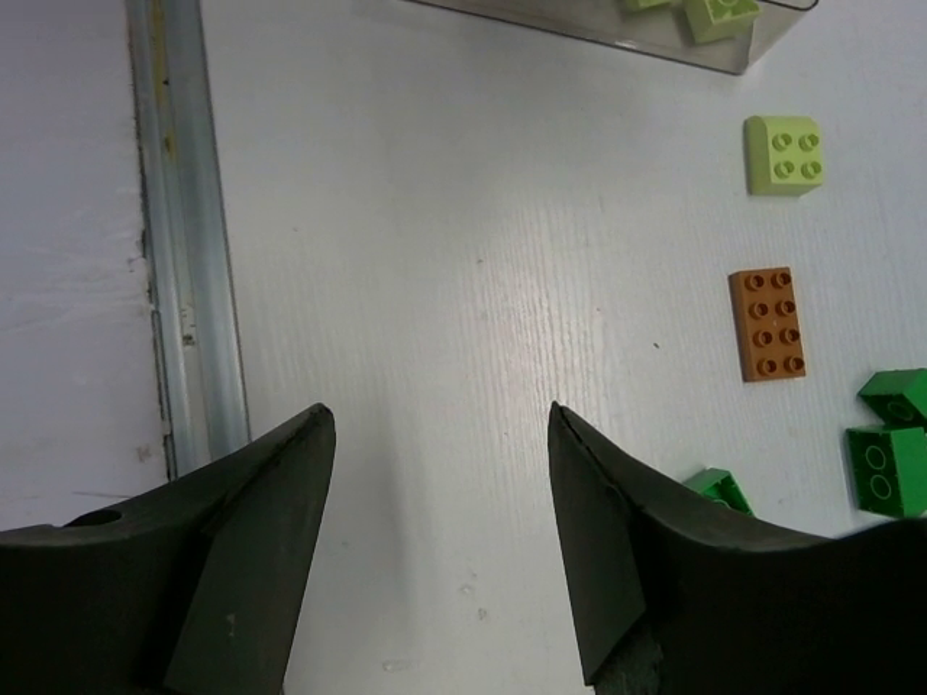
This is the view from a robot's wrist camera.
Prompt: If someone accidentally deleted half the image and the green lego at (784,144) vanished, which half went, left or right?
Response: Right

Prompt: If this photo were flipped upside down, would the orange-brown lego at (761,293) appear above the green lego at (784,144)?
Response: Yes

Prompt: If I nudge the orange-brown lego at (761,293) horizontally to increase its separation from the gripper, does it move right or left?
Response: Right

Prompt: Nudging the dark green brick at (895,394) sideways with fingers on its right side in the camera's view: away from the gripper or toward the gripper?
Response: Toward the gripper

